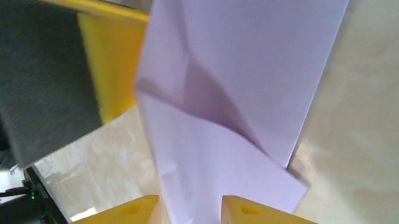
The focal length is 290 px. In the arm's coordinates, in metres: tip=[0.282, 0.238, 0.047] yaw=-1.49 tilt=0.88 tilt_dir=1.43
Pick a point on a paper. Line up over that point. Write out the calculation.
Paper: pixel (248, 32)
Spot straight below the gripper: (262, 171)
Offset right in the image ≈ -0.011 m
Offset up in the image ≈ 0.055 m
Image right, in the arm's axes = (cos(yaw), sin(yaw)) = (cos(-1.49), sin(-1.49)) = (0.081, -0.997)
Image up, in the arm's axes = (-sin(yaw), cos(yaw)) = (0.997, 0.081)
Move = offset right × image right + offset up × image up = -0.011 × (0.081, -0.997) + 0.055 × (0.997, 0.081) = (0.054, 0.015) m
New position = tip + move = (0.282, 0.238) + (0.054, 0.015) = (0.336, 0.253) m
Distance to move = √(0.054² + 0.015²) = 0.056 m
Lined up before moving (within 0.02 m)? 0.056 ≥ 0.02, so no
